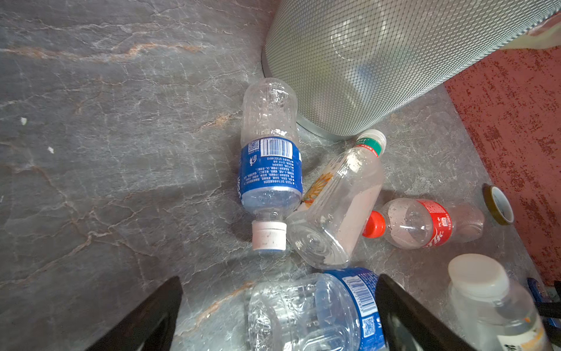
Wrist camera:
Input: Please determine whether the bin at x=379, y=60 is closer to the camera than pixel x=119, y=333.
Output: No.
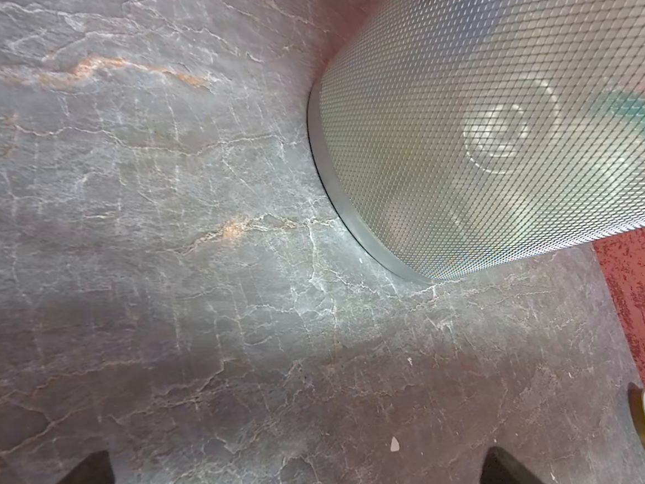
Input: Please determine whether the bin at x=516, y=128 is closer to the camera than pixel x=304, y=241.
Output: Yes.
